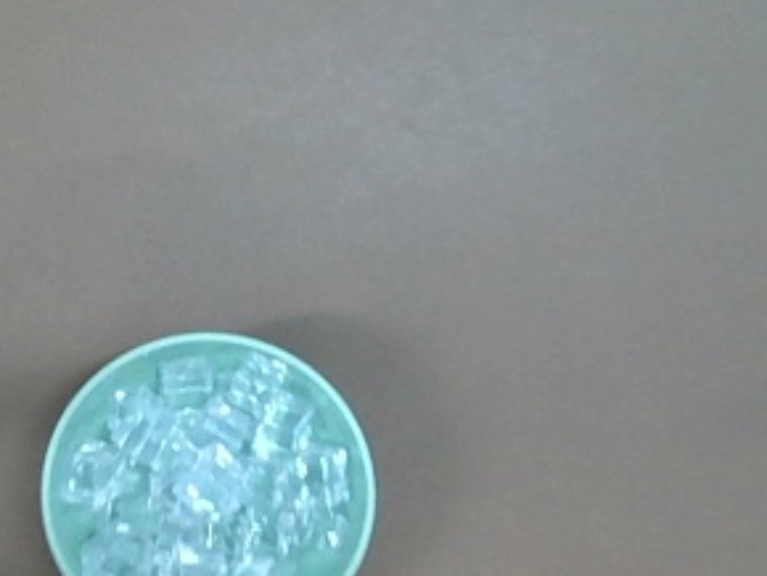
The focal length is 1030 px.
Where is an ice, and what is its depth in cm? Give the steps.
Location: (207, 498)
Opposite edges: (62, 491), (350, 491)
Size in pixels = 350 - 62 = 288 px
Actual size ≈ 11.9 cm
Distance from the camera = focal length * actual size / size in pixels = 1030 * 11.9 / 288 = 42.6 cm
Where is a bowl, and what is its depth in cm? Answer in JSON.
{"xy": [64, 498], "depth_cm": 42.3}
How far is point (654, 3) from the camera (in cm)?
43.0
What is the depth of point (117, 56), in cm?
43.2
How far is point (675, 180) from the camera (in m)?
0.44
